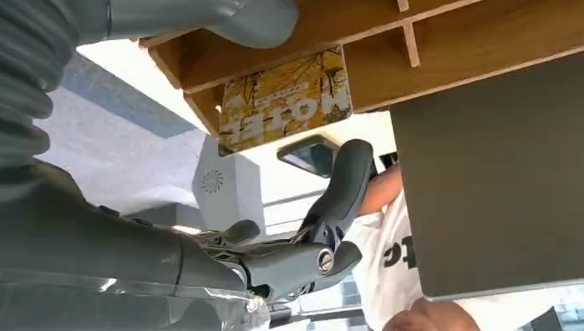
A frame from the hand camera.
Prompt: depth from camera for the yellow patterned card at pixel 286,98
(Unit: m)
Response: 0.141 m.

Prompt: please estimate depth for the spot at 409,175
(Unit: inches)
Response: 10.5 in.

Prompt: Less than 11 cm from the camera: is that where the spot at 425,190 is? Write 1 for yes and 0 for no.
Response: 0

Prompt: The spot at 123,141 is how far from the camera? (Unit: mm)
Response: 2026 mm.

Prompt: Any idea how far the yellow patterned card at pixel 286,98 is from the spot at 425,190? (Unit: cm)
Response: 15.2 cm.

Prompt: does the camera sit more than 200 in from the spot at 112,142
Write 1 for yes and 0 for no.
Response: 0

